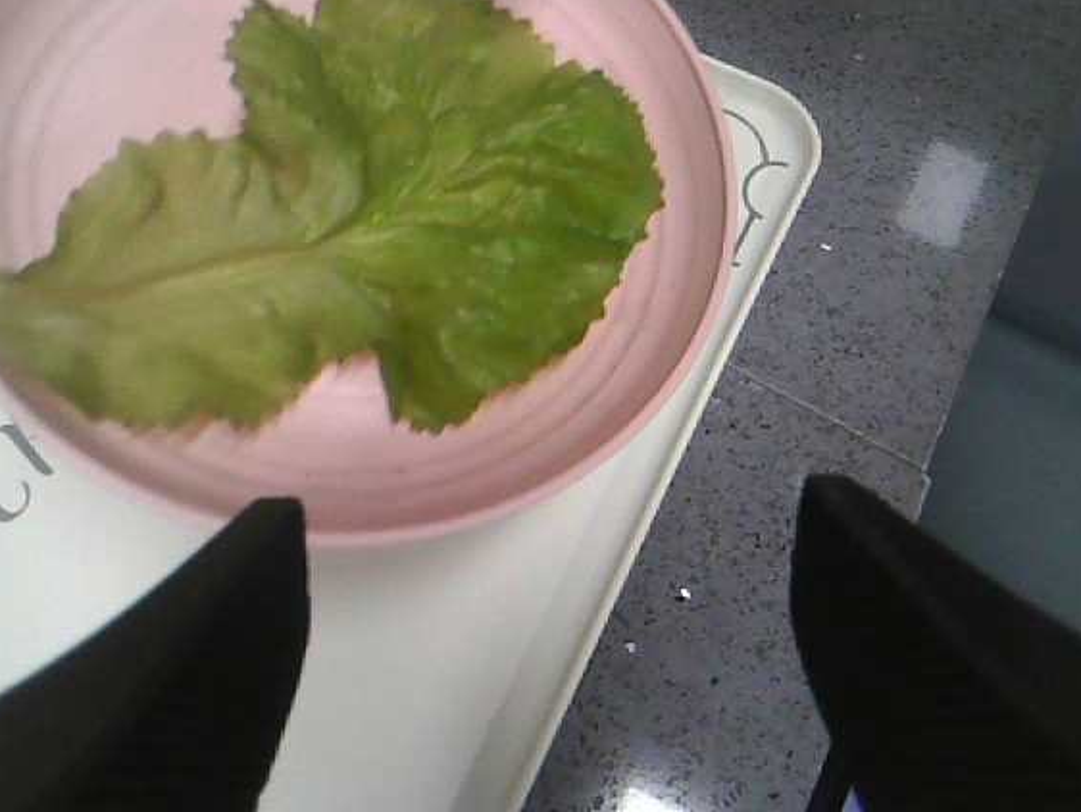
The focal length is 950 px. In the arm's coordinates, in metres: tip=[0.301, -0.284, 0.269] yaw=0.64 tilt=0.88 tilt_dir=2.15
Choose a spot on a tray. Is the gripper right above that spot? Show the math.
Tray: at (449, 649)
Going straight down, the gripper lands at: (482, 709)
Offset right in the picture ≈ -0.010 m
Offset up in the picture ≈ 0.018 m
Picture right, in the arm's axes = (cos(yaw), sin(yaw)) = (cos(0.64), sin(0.64)) = (0.802, 0.597)
Picture up, in the arm's axes = (-sin(yaw), cos(yaw)) = (-0.597, 0.802)
Move = offset right × picture right + offset up × picture up = -0.010 × (0.802, 0.597) + 0.018 × (-0.597, 0.802) = (-0.019, 0.008) m
Target = tip + move = (0.301, -0.284) + (-0.019, 0.008) = (0.282, -0.276) m
Distance to move = √((-0.019)² + 0.008²) = 0.021 m
Lined up (within 0.02 m)? 0.021 ≥ 0.02, so no
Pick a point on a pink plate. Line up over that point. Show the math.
Pink plate: at (91, 24)
Going straight down, the gripper lands at: (482, 709)
Offset right in the picture ≈ -0.121 m
Offset up in the picture ≈ 0.172 m
Picture right, in the arm's axes = (cos(yaw), sin(yaw)) = (cos(0.64), sin(0.64)) = (0.802, 0.597)
Picture up, in the arm's axes = (-sin(yaw), cos(yaw)) = (-0.597, 0.802)
Move = offset right × picture right + offset up × picture up = -0.121 × (0.802, 0.597) + 0.172 × (-0.597, 0.802) = (-0.200, 0.066) m
Target = tip + move = (0.301, -0.284) + (-0.200, 0.066) = (0.101, -0.218) m
Distance to move = √((-0.200)² + 0.066²) = 0.211 m
Lined up before the move (within 0.02 m)? 0.211 ≥ 0.02, so no
